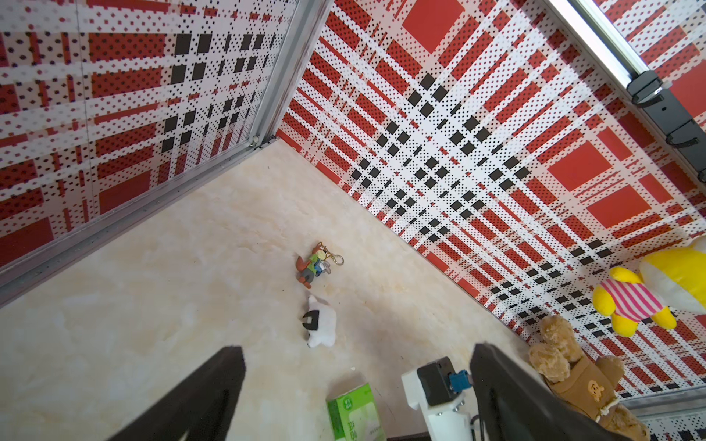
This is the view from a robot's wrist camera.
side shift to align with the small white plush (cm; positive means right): -5
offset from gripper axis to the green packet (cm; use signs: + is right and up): (0, -23)
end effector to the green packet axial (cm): 10
